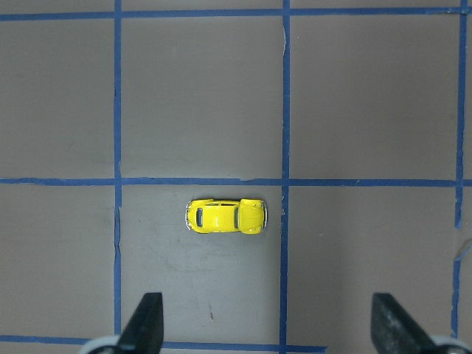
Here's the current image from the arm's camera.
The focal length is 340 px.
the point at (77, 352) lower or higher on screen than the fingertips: Lower.
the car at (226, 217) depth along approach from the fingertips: 29.5 cm.
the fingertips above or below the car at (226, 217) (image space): Below.
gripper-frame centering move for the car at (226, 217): 2.8 cm left; 2.6 cm down.
